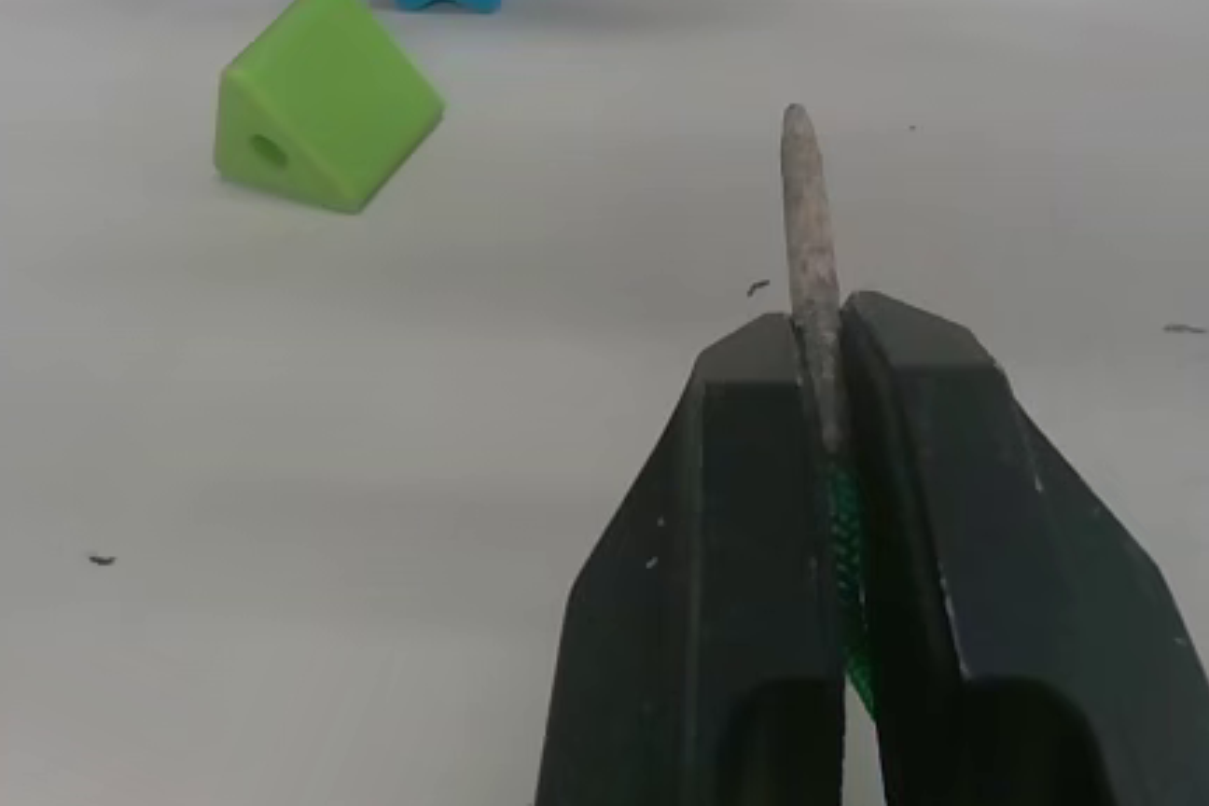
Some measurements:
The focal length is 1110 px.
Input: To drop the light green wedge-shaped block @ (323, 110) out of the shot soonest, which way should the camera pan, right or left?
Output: right
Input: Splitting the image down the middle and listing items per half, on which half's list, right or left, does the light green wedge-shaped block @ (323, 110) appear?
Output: left
